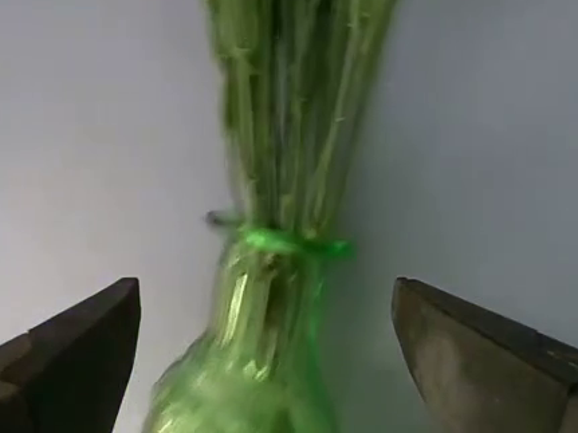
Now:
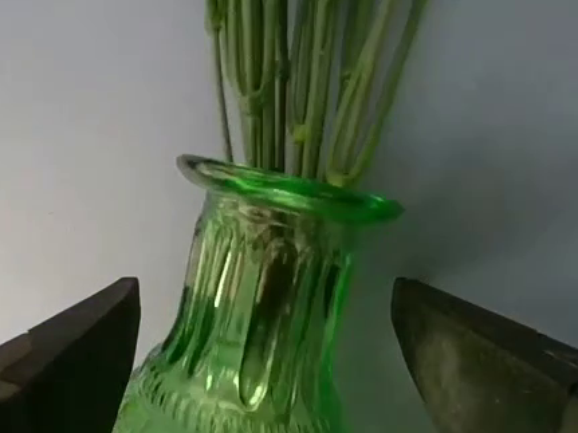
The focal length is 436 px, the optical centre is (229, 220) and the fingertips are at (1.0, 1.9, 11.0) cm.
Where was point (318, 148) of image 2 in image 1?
[301, 204]
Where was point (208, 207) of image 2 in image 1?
[227, 250]
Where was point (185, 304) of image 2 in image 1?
[214, 310]
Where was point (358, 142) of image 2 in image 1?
[327, 201]
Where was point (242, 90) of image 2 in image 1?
[248, 174]
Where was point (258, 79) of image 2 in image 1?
[259, 167]
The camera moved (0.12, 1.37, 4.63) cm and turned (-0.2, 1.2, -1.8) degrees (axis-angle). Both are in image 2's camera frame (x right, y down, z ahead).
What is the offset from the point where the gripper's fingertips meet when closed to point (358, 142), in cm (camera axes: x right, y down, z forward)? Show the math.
Same point in image 1: (327, 201)
Lens distortion: small
Corrected for the turn = (327, 201) rotated by (0.2, -1.2, 1.8) degrees = (318, 202)
Disparity in y = 202 - 142 = 60 px
Pixels from centre = 202 - 220 = -18 px
Depth = (focal length * move down - pixels from centre * move ahead) / disparity = (436 * 1.37 - (-18) * 4.63) / 60 = (597.32 - (-83.34)) / 60 = 680.66 / 60 = 11.3 cm
Right of the camera = (x - centre x) * depth / focal length = (358 - 229) * 11.3 / 436 = 3.3 cm
Down from the camera = (y - centre y) * depth / focal length = (142 - 220) * 11.3 / 436 = -2.0 cm
From the fingertips = (right, down, depth) - fingertips = (3.3, -2.0, 11.3) - (1.0, 1.9, 11.0) = (2.3, -3.9, 0.3) cm
Between the fingers? no
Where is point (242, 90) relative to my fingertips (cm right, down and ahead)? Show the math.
Same point in image 1: (248, 174)
Lens distortion: small
Corrected for the turn = (248, 174) rotated by (0.2, -1.2, 1.8) degrees = (240, 173)
Disparity in y = 173 - 90 = 83 px
Pixels from centre = 173 - 220 = -47 px
Depth = (focal length * move down - pixels from centre * move ahead) / disparity = (436 * 1.37 - (-47) * 4.63) / 83 = (597.32 - (-217.61)) / 83 = 814.93 / 83 = 9.8 cm
Right of the camera = (x - centre x) * depth / focal length = (242 - 229) * 9.8 / 436 = 0.3 cm
Down from the camera = (y - centre y) * depth / focal length = (90 - 220) * 9.8 / 436 = -2.9 cm
From the fingertips = (right, down, depth) - fingertips = (0.3, -2.9, 9.8) - (1.0, 1.9, 11.0) = (-0.7, -4.8, -1.2) cm
Between the fingers? no
